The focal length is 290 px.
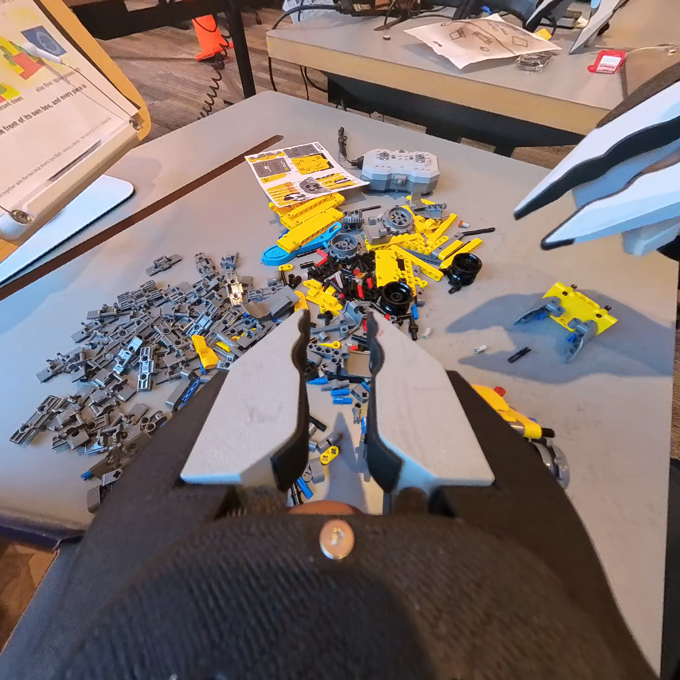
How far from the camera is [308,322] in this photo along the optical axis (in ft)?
0.424

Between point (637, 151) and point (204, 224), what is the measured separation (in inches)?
15.92

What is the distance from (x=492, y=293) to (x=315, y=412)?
0.226 m

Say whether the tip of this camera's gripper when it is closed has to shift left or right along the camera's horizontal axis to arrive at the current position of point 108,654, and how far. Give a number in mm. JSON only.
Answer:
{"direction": "left", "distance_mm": 31}

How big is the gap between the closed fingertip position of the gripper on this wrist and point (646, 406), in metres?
0.280

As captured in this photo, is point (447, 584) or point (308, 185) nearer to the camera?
point (447, 584)

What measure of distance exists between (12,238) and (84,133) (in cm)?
14.8

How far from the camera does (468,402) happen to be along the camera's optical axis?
0.269 feet

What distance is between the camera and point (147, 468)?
6.5cm

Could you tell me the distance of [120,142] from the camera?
1.081 feet

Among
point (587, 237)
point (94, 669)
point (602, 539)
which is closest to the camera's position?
point (94, 669)

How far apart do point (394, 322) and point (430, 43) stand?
508 mm

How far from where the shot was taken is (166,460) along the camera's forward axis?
0.067 metres

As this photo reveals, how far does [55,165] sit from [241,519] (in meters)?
0.405

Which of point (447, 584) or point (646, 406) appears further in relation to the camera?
point (646, 406)

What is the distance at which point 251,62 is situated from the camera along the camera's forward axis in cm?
268.1

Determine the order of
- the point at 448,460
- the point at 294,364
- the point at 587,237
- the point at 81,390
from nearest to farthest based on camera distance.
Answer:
1. the point at 448,460
2. the point at 294,364
3. the point at 587,237
4. the point at 81,390

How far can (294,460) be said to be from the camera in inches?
2.85

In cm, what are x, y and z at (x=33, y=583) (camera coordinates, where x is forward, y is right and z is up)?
(17.2, -18.4, -14.6)

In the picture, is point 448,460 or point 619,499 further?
point 619,499

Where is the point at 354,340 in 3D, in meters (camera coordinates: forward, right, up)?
(0.270, 0.014, -0.001)

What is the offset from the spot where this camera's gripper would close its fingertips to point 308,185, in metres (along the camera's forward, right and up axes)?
(0.254, -0.044, 0.205)

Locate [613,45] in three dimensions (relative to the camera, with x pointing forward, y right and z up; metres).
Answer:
(0.520, 0.498, 0.536)

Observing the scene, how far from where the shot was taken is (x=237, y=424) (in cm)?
7.5

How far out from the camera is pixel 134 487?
0.061 metres

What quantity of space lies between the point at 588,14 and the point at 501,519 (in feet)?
3.626

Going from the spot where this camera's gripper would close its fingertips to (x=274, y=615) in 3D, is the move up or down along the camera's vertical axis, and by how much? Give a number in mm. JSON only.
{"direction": "down", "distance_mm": 55}
